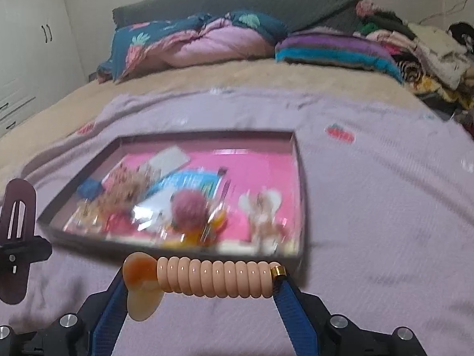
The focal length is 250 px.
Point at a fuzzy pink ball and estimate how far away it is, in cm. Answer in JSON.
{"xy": [188, 203], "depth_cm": 22.1}
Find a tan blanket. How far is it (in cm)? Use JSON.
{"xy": [63, 117], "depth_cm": 86.1}
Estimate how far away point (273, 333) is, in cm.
16.4
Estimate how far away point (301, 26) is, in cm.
137.9
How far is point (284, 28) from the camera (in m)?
1.002
